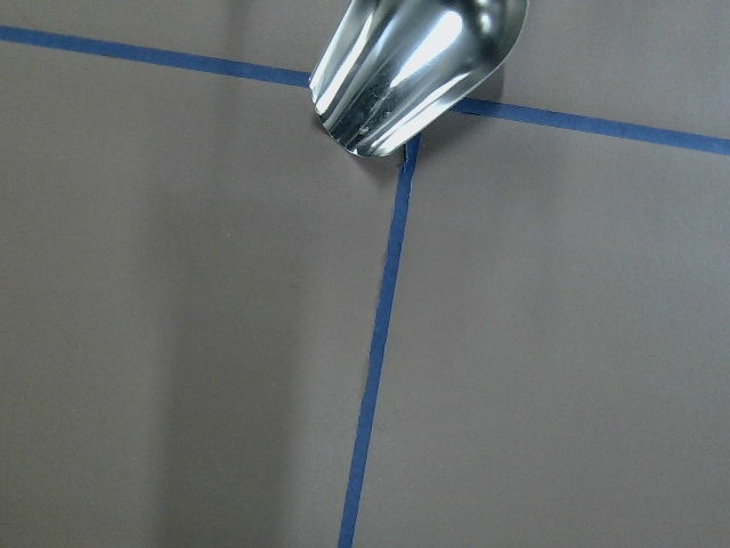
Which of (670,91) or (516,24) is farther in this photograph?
(670,91)

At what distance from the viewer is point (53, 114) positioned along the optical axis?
355 millimetres

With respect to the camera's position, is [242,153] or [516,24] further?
[242,153]

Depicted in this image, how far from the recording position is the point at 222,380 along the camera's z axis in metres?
0.362

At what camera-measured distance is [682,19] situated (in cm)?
34.5

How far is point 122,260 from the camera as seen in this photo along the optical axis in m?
0.359

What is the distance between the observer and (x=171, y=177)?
0.356m

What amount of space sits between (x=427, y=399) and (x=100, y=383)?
0.225 m

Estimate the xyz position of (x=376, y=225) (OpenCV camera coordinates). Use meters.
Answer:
(0.007, -0.032, 0.355)

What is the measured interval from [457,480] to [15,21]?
0.432 m

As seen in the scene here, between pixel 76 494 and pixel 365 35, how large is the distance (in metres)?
0.365

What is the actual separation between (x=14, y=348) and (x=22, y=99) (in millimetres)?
170

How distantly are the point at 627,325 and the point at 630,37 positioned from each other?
0.191m

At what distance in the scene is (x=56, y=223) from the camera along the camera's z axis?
359 mm

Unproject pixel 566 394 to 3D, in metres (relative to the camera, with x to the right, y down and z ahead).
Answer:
(0.136, 0.083, 0.358)

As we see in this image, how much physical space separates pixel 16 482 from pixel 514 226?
0.388 meters

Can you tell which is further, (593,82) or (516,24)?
(593,82)

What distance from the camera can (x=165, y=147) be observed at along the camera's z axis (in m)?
0.355

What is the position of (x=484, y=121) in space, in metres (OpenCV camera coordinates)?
(0.078, -0.100, 0.350)

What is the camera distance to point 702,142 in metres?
0.348

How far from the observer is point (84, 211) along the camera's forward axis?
0.358 metres
